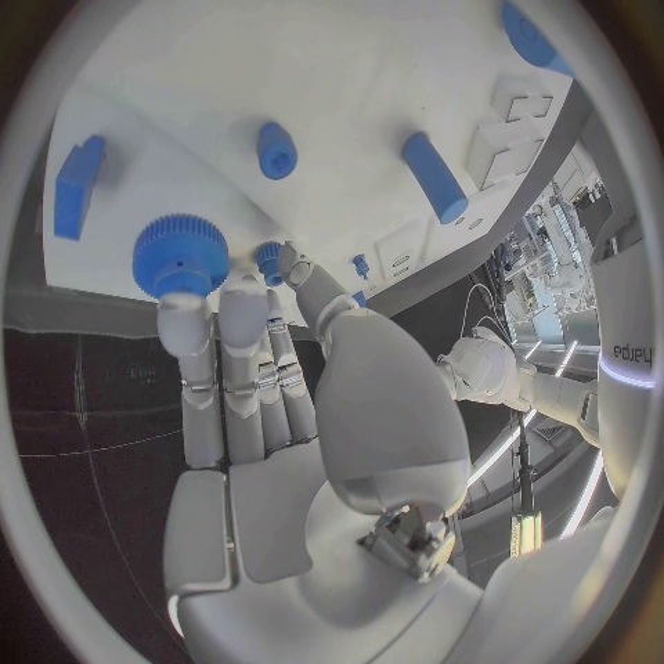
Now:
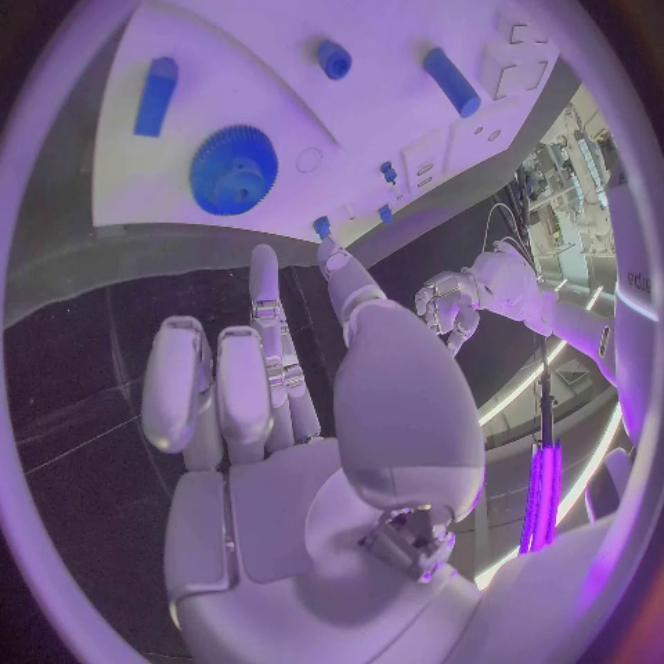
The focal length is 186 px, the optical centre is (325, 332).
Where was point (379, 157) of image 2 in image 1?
[350, 249]
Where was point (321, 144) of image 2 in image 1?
[281, 237]
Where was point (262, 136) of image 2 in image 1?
[208, 227]
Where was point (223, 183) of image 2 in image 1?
[162, 278]
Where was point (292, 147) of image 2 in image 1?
[247, 239]
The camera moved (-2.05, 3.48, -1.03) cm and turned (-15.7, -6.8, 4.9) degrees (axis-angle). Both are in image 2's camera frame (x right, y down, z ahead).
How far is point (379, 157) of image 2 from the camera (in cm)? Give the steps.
Match in image 1: (350, 249)
Lens distortion: too large to triangulate
Depth by eye ≈ 15.8 cm
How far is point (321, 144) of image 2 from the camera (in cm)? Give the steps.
Match in image 1: (281, 237)
Lens distortion: too large to triangulate
Depth by eye ≈ 12.0 cm
